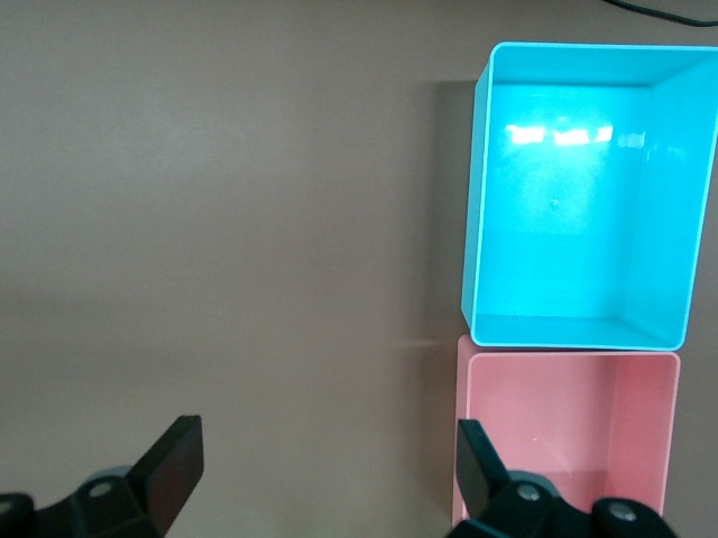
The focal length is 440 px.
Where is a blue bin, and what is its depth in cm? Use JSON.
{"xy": [595, 140], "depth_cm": 54.5}
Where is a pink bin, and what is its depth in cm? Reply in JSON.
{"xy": [581, 419], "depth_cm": 60.2}
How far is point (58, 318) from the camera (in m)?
0.588
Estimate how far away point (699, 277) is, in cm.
57.0
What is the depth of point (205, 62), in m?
0.535
